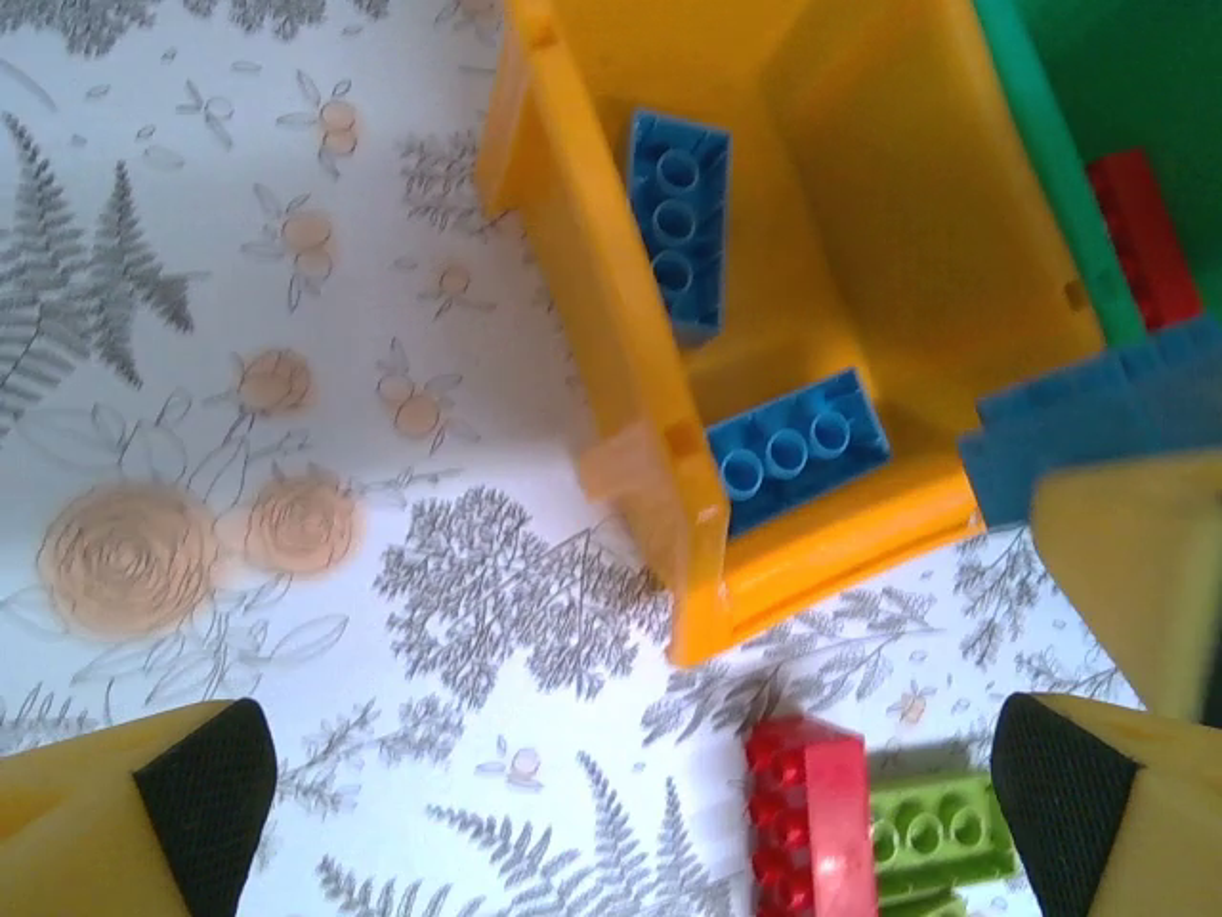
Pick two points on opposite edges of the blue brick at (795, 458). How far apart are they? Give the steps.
Actual size ≈ 3.0 cm
Edges: (771, 402), (812, 497)
Apparent size = √((812 − 771)² + (497 − 402)²) = 103 px
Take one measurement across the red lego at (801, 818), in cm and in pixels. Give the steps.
Actual size ≈ 3.3 cm
Edges: (753, 822), (869, 813)
Apparent size = √((869 − 753)² + (822 − 813)²) = 116 px
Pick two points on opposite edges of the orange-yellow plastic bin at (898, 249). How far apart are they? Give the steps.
Actual size ≈ 12.9 cm
Edges: (571, 344), (1029, 162)
Apparent size = √((1029 − 571)² + (344 − 162)²) = 493 px
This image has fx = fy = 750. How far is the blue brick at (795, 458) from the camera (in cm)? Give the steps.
Distance = focal length × actual size / apparent size = 750 × 3.0 / 103 = 21.8 cm
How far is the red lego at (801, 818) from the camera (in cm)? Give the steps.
Distance = focal length × actual size / apparent size = 750 × 3.3 / 116 = 21.3 cm
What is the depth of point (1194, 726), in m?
0.077
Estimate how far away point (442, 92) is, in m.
0.227
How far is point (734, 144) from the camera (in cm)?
25.1
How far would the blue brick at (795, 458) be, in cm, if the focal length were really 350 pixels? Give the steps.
Distance = focal length × actual size / apparent size = 350 × 3.0 / 103 = 10.2 cm
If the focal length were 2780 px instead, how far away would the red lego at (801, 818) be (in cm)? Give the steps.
Distance = focal length × actual size / apparent size = 2780 × 3.3 / 116 = 79.1 cm
